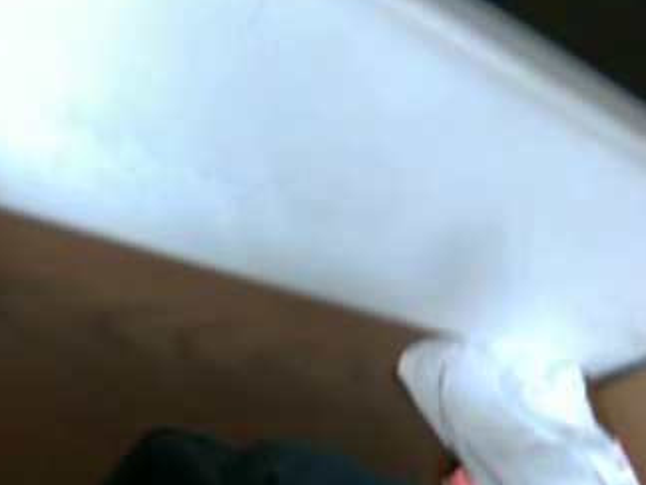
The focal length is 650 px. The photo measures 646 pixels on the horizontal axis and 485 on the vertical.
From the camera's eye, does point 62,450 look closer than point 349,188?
Yes

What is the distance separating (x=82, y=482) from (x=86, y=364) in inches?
4.35

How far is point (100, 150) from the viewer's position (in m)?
0.577

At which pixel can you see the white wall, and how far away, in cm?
[174,92], 54.0 cm

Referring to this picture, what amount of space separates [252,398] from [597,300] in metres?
0.522

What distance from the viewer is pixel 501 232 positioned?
30.68 inches

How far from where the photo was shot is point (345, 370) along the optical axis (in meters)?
0.798

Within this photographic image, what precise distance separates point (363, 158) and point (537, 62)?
0.168 metres

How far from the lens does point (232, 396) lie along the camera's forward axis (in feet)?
2.188

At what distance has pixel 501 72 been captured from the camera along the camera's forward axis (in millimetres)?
586

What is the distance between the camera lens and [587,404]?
1.088 metres

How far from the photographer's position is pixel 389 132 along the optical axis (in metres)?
0.620

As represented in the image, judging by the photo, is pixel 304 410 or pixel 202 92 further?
pixel 304 410

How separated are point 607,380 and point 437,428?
1.476ft

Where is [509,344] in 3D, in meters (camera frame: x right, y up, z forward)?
(0.274, -0.154, 1.023)

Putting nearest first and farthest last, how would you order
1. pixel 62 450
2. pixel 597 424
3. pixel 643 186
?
1. pixel 62 450
2. pixel 643 186
3. pixel 597 424

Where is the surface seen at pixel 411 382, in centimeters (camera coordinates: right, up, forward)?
(11.0, -18.1, 85.5)

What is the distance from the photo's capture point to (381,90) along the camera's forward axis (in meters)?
0.578
